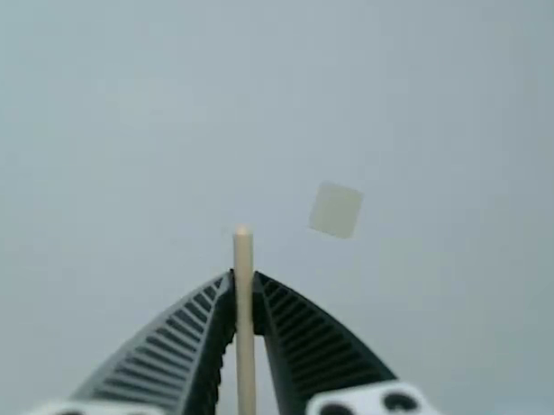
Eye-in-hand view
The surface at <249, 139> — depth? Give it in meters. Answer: Around 0.409 m.
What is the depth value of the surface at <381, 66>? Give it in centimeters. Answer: 41.4 cm, roughly.
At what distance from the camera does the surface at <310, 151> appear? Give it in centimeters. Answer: Somewhere near 42.1 cm.
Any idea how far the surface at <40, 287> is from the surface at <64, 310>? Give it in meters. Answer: Best guess: 0.032 m.
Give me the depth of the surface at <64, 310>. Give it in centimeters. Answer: 40.4 cm, roughly.
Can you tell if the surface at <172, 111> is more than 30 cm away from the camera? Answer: Yes.
